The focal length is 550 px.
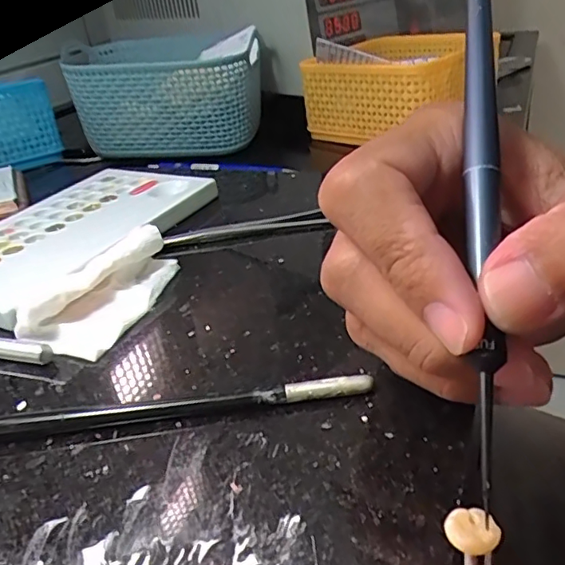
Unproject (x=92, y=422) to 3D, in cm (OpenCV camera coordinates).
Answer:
(-6.1, 4.5, 17.6)

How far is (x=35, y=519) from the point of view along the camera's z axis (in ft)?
0.492

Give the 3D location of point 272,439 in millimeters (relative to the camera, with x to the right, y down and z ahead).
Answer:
(-3, 47, 165)

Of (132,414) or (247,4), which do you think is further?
(247,4)

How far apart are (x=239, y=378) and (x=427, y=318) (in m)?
0.090

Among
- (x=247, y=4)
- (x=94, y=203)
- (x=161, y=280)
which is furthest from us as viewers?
(x=247, y=4)

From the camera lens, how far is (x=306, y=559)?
132mm

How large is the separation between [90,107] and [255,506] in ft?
1.344

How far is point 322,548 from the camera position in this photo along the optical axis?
13.3 centimetres

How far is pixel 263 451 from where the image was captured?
16.2cm

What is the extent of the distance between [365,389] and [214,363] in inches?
2.26

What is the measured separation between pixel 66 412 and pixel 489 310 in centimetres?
13.4

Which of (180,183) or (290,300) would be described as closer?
(290,300)

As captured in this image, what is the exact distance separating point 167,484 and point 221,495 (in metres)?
0.016

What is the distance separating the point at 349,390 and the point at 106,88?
1.186 feet

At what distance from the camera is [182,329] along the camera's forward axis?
0.723 ft

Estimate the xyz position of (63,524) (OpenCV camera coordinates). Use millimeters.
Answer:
(-59, 65, 147)

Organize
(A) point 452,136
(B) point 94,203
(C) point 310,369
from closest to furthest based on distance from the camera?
(A) point 452,136
(C) point 310,369
(B) point 94,203

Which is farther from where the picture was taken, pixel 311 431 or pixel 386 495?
pixel 311 431

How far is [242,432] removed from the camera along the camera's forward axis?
16.9 cm

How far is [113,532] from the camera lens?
0.470 ft

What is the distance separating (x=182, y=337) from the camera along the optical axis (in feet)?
0.707

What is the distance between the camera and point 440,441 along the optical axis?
0.157 m
